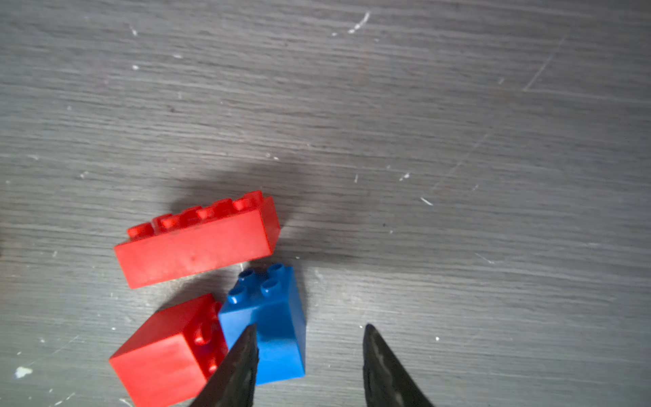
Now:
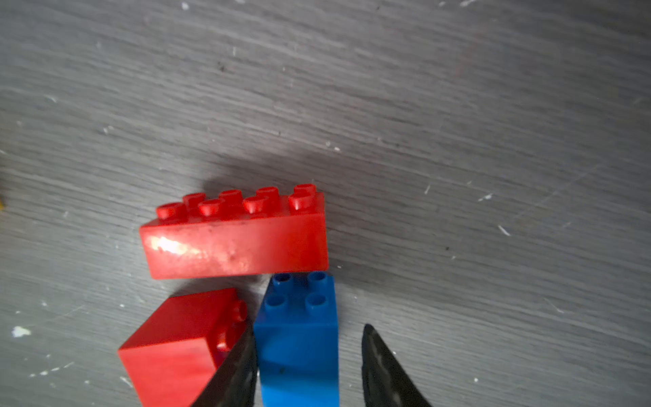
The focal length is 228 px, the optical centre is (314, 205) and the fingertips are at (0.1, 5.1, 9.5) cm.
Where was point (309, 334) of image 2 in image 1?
[267, 313]
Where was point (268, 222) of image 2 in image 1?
[217, 223]
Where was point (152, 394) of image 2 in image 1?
[144, 395]
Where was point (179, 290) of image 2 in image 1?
[162, 304]
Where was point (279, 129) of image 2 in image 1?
[226, 150]
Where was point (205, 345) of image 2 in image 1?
[183, 340]
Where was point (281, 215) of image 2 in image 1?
[228, 216]
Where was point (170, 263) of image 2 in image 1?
[143, 272]
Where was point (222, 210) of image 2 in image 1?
[181, 222]
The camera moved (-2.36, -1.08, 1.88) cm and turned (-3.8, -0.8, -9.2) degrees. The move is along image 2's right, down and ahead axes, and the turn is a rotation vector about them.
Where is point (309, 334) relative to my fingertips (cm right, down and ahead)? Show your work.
Same point in image 1: (267, 313)
Lens distortion: small
Without the rotation = (267, 313) rotated by (3.8, 0.8, 9.2) degrees = (257, 287)
Shift in x = 257 - 309 = -52 px
Pixels from centre = 257 - 314 = -57 px
Depth = (focal length * move right - pixels from centre * move ahead) / shift = (228 * (-2.36) - (-57) * 1.88) / (-52) = (-538.08 - (-107.16)) / (-52) = -430.92 / (-52) = 8.3 cm
Right of the camera ~ -0.2 cm
Down from the camera ~ 4.4 cm
Offset = (right, down, depth) - fingertips = (-0.2, 4.4, 8.3) - (0.1, 5.1, 9.5) = (-0.3, -0.7, -1.2) cm
Would the fingertips close on that exact spot? maybe
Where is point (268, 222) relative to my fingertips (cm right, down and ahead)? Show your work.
Same point in image 1: (217, 223)
Lens distortion: small
Without the rotation = (217, 223) rotated by (3.8, 0.8, 9.2) degrees = (220, 192)
Shift in x = 220 - 268 = -48 px
Pixels from centre = 220 - 314 = -94 px
Depth = (focal length * move right - pixels from centre * move ahead) / shift = (228 * (-2.36) - (-94) * 1.88) / (-48) = (-538.08 - (-176.72)) / (-48) = -361.36 / (-48) = 7.5 cm
Right of the camera = (x - centre x) * depth / focal length = (268 - 314) * 7.5 / 228 = -1.5 cm
Down from the camera = (y - centre y) * depth / focal length = (222 - 205) * 7.5 / 228 = 0.6 cm
Offset = (right, down, depth) - fingertips = (-1.5, 0.6, 7.5) - (0.1, 5.1, 9.5) = (-1.6, -4.5, -2.0) cm
Would the fingertips close on that exact spot? no
